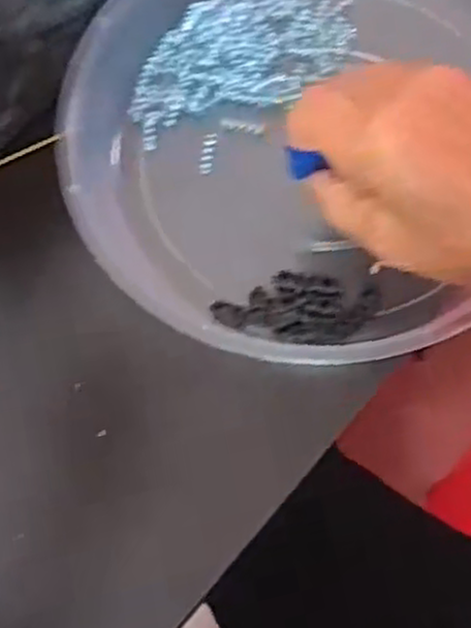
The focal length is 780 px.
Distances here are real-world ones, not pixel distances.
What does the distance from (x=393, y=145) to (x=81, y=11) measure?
0.632 feet

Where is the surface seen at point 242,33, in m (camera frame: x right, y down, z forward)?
(0.004, -0.143, 0.393)

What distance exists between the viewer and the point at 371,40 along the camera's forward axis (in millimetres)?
451

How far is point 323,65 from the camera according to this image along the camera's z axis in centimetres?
38.6

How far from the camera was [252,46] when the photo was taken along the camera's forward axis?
15.38 inches

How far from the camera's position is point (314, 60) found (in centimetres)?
38.7

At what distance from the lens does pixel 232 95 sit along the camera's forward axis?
0.388 metres

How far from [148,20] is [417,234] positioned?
20.5 centimetres

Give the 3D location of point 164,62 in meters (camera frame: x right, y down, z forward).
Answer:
(-0.035, -0.128, 0.396)

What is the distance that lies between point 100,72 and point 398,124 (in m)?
0.183

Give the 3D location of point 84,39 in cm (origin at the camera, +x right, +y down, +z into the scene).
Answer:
(-7.1, -13.1, 37.4)

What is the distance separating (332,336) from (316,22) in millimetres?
167

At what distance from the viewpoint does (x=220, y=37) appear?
15.44 inches

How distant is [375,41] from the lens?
0.451 metres

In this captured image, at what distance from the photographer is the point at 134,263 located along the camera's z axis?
0.345 metres

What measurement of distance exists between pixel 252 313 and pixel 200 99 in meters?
0.118

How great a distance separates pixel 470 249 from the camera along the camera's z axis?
0.260 m
